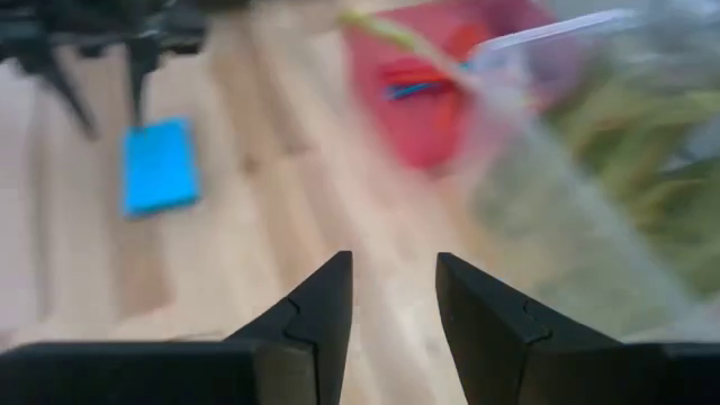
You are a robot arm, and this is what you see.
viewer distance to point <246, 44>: 48.0 centimetres
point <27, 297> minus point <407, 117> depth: -13.9 centimetres
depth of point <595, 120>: 24.1 centimetres
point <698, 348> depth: 3.5 centimetres
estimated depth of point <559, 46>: 30.8 centimetres
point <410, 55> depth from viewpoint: 48.2 centimetres
